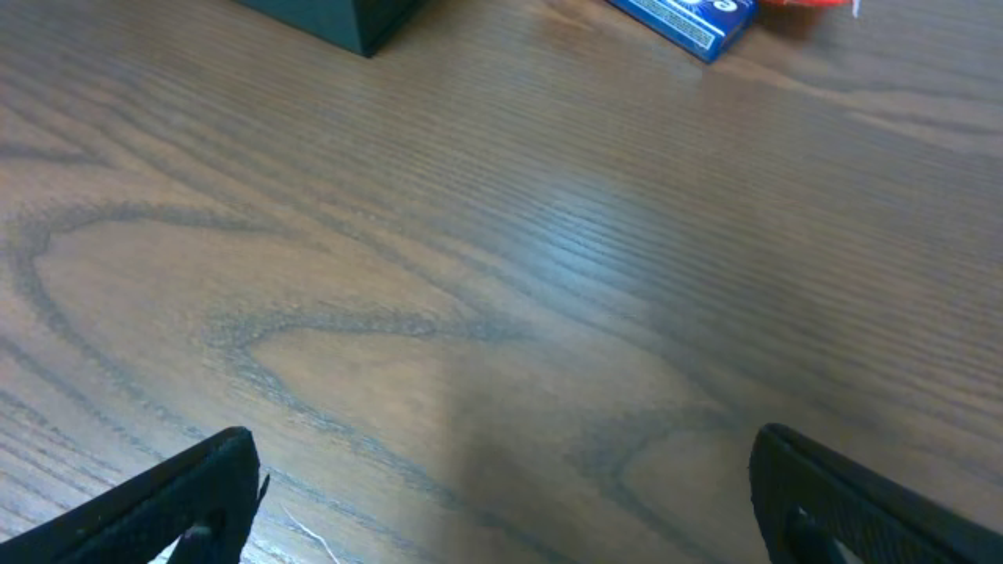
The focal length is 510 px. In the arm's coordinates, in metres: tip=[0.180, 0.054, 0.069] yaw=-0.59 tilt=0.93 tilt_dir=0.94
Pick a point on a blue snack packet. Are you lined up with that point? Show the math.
Blue snack packet: at (701, 24)
Going straight down, the gripper lands at: (482, 504)
Error right in the image ~ 0.105 m
Error up in the image ~ 0.223 m
Image right, in the arm's axes = (cos(yaw), sin(yaw)) = (cos(-0.59), sin(-0.59)) = (0.831, -0.556)
Image up, in the arm's axes = (-sin(yaw), cos(yaw)) = (0.556, 0.831)
Move = error right * image right + error up * image up = 0.105 * (0.831, -0.556) + 0.223 * (0.556, 0.831) = (0.211, 0.127) m
Goal = tip + move = (0.180, 0.054) + (0.211, 0.127) = (0.391, 0.181) m
Distance to move = sqrt(0.211**2 + 0.127**2) = 0.246 m
Lined up (within 0.02 m)? 0.246 >= 0.02, so no
